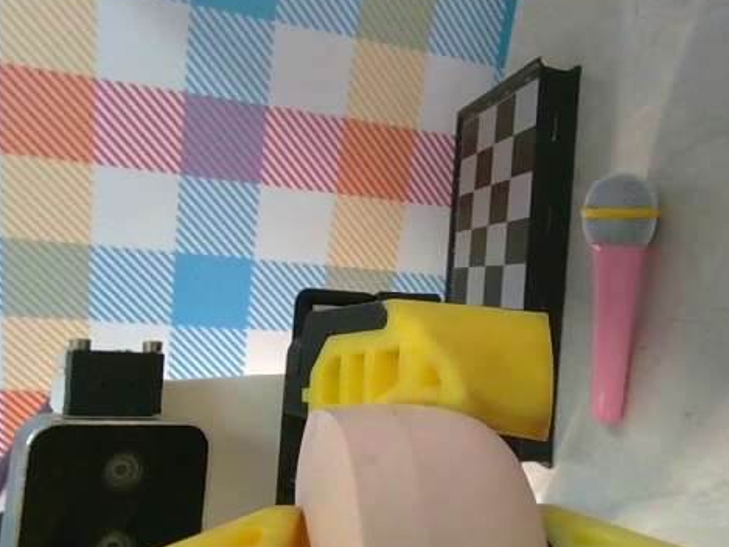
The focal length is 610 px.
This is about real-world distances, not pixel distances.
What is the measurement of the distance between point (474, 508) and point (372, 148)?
26.96 inches

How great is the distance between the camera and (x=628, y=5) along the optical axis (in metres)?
0.476

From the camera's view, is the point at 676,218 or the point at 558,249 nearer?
the point at 676,218

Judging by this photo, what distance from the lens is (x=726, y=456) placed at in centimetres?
34.2

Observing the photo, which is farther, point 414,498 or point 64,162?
point 64,162

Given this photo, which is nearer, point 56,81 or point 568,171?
point 568,171

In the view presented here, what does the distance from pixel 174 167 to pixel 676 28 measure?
50.6cm

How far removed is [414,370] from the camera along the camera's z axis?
10.6 cm

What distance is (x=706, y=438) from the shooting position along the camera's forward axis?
357 mm

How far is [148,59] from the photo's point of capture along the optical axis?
2.172ft

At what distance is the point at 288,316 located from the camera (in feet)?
2.472

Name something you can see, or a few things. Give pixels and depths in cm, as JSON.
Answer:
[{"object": "pink toy microphone", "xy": [614, 322], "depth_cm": 42.2}]

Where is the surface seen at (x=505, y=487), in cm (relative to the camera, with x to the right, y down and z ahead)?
(1.7, 2.6, 7.3)

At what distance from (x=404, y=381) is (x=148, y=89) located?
25.32 inches

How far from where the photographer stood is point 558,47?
57.3 centimetres

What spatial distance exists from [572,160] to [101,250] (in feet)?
1.653

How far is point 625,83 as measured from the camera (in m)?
0.470

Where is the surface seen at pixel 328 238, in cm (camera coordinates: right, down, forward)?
(-4.2, -4.1, 74.3)
